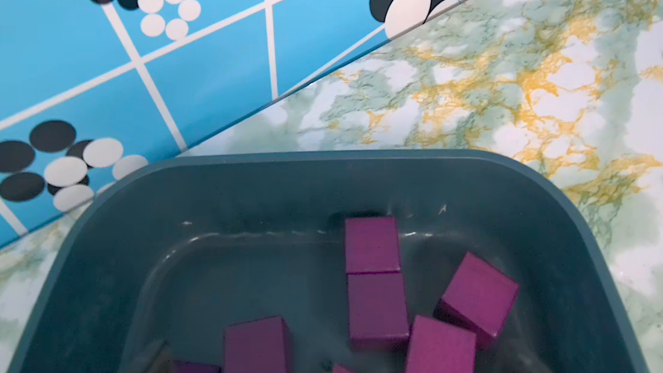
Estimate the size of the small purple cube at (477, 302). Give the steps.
Physical size ~ 3.2 cm
Edge pixels: (463, 326), (497, 269)
Size in the image = sqrt((497 - 463)**2 + (326 - 269)**2) = 66 px
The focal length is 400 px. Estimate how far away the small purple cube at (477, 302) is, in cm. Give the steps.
Distance = focal length * physical size / size in the image = 400 * 3.2 / 66 = 19.4 cm
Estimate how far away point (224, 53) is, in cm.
29.2
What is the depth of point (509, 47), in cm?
34.4
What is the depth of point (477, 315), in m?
0.19
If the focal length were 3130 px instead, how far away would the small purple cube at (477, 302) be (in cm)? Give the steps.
Distance = focal length * physical size / size in the image = 3130 * 3.2 / 66 = 151.8 cm
